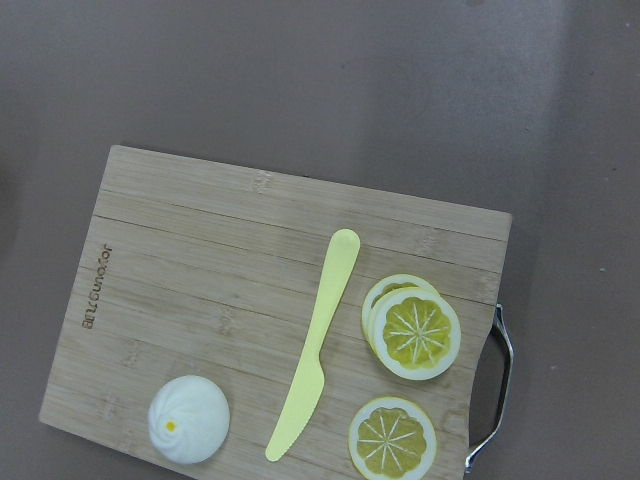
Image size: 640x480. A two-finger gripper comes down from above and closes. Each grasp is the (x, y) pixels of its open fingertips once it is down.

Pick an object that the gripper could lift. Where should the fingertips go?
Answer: [[174, 364], [214, 471]]

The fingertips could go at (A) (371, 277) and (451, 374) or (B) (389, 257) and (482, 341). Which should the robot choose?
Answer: A

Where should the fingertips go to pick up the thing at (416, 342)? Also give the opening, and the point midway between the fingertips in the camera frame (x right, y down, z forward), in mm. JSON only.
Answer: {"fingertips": [[363, 280], [459, 372]], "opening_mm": 90, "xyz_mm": [62, 60, 324]}

